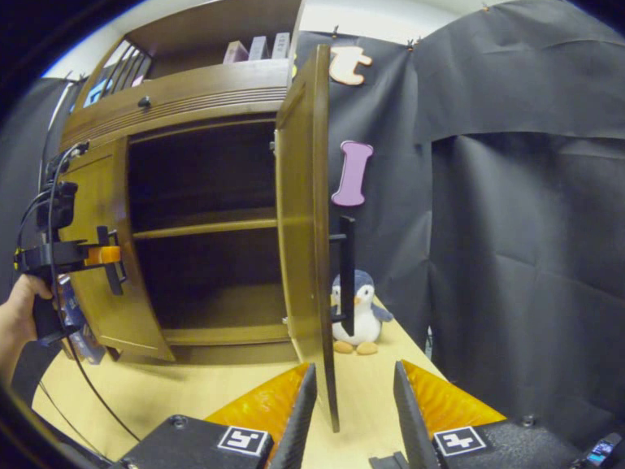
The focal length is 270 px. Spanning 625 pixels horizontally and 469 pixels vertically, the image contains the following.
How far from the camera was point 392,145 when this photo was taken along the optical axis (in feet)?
3.371

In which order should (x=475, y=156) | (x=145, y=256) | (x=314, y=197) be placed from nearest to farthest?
(x=314, y=197) < (x=475, y=156) < (x=145, y=256)

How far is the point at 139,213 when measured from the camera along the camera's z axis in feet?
2.253

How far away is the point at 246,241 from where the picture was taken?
30.40 inches

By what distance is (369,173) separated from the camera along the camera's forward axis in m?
1.052

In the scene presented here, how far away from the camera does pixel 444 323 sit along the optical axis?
887 mm

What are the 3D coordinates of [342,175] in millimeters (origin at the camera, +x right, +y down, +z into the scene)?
(118, -281, 1049)

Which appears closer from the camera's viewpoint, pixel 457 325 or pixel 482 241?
pixel 482 241

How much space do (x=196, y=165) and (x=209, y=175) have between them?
0.186 feet

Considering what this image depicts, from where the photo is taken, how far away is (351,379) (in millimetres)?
492

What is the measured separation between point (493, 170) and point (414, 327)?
2.953 ft

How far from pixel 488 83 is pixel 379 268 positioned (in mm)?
970

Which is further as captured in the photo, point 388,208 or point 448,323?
point 388,208

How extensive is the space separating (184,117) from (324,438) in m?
0.699

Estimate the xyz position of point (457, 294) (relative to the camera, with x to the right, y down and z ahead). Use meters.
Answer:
(0.503, 0.231, 0.778)

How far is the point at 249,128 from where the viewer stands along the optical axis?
48.1cm

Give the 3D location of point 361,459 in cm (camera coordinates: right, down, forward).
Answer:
(6.0, 42.4, 27.1)

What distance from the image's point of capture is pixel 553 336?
36.6 centimetres

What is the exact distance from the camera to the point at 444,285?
2.910ft

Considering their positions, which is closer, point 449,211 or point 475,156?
point 475,156

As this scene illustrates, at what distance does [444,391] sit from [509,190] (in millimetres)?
661

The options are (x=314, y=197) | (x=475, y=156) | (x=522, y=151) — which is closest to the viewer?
(x=314, y=197)

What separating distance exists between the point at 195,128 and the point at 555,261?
0.811 m
